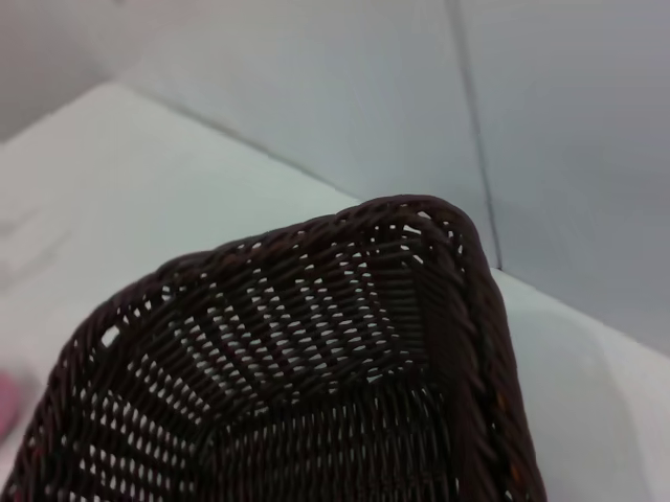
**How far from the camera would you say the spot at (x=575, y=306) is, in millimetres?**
around 403 millimetres

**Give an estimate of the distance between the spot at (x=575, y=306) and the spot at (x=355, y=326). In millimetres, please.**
around 141 millimetres

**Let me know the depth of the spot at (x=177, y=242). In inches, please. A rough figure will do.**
around 22 inches

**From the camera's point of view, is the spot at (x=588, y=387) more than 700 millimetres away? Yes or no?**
no

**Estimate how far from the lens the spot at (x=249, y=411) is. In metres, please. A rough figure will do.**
around 0.41 metres

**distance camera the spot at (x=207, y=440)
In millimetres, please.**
around 399 millimetres

